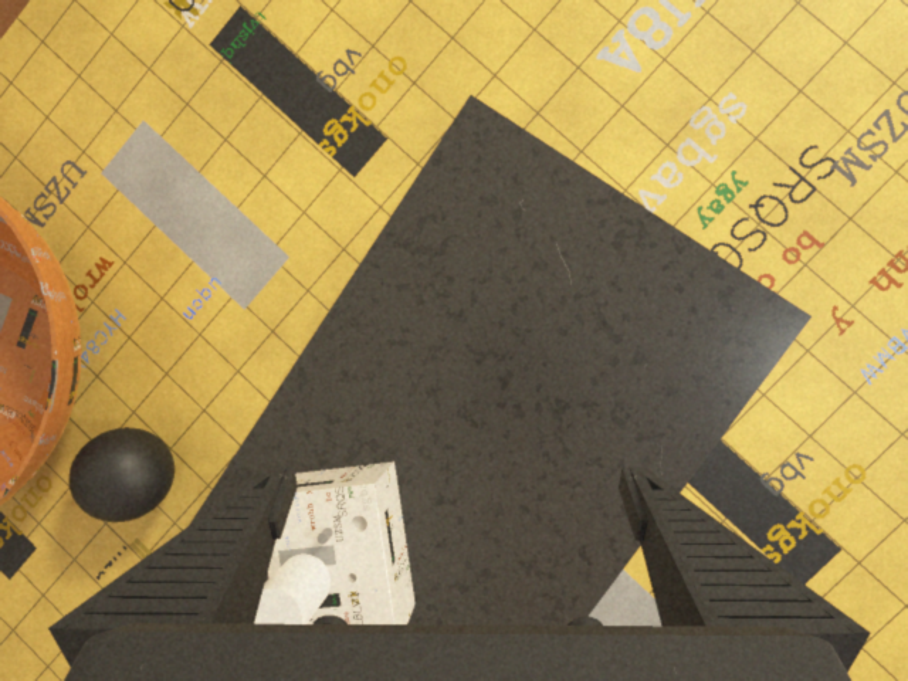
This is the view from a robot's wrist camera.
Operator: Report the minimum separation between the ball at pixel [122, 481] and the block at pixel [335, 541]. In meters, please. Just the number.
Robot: 0.068
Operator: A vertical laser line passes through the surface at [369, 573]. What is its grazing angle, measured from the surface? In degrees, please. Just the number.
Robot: 90
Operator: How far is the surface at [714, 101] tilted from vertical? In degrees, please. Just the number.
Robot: 90
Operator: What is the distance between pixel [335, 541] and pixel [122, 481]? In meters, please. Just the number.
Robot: 0.128
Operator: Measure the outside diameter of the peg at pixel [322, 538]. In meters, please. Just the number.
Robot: 0.006
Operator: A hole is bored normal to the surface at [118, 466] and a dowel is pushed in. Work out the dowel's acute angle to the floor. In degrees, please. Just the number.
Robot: 52
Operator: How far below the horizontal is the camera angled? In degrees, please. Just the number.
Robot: 83
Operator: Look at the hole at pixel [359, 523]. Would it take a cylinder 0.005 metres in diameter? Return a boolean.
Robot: true
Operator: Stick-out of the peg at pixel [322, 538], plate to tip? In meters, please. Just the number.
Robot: 0.009
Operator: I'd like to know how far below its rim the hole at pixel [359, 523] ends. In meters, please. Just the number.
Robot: 0.004
